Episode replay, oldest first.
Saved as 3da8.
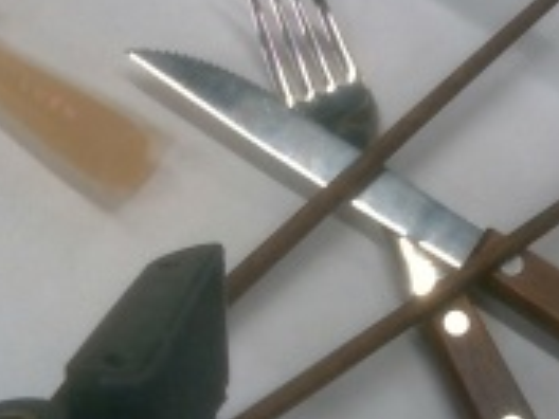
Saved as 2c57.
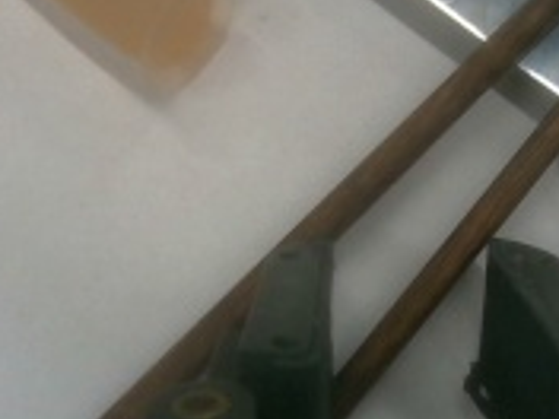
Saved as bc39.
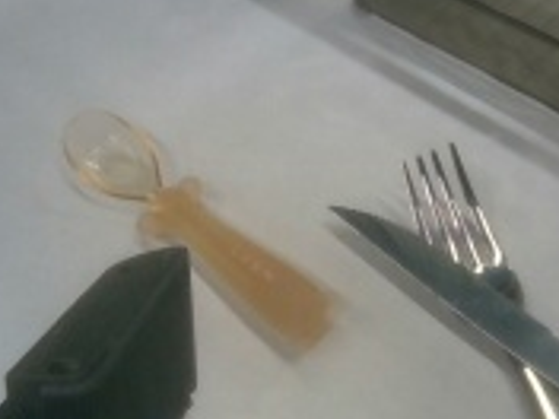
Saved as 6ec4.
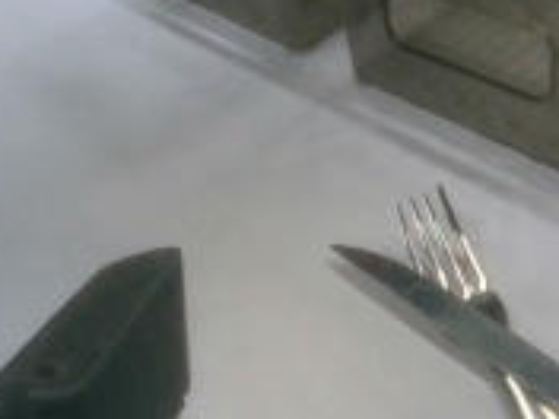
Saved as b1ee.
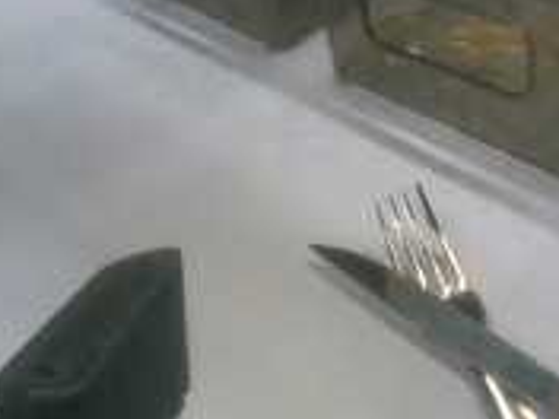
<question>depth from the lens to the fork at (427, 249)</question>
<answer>25.2 cm</answer>
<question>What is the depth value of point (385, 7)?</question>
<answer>28.4 cm</answer>
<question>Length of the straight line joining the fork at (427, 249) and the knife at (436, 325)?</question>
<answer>3.8 cm</answer>
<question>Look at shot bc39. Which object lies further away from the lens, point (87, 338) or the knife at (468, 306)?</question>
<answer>the knife at (468, 306)</answer>
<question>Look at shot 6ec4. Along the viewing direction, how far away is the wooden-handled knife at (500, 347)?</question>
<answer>21.1 cm</answer>
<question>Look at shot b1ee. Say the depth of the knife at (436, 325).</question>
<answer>22.1 cm</answer>
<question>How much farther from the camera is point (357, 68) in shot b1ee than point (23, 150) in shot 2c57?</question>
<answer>19.8 cm</answer>
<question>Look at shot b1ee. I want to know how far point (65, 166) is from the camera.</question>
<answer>33.6 cm</answer>
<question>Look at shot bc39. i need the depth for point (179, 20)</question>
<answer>32.5 cm</answer>
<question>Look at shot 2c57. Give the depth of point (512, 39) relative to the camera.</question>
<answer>11.1 cm</answer>
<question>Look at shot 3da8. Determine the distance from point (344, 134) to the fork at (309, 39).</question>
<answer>3.5 cm</answer>
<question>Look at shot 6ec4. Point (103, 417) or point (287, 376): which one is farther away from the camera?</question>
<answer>point (287, 376)</answer>
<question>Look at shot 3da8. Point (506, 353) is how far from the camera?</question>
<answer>16.4 cm</answer>
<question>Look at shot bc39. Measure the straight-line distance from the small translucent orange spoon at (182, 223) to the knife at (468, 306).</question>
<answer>9.9 cm</answer>
